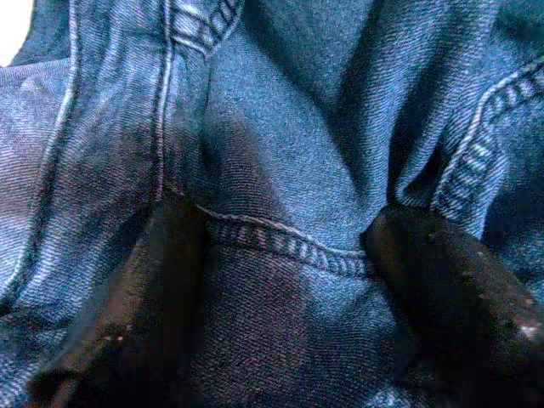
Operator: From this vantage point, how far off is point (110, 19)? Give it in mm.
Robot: 98 mm.
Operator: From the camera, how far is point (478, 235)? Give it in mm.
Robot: 88 mm.
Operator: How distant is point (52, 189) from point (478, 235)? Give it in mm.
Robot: 111 mm.
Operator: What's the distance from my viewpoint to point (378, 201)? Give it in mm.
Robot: 95 mm.
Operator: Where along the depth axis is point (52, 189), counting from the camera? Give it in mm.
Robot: 89 mm.
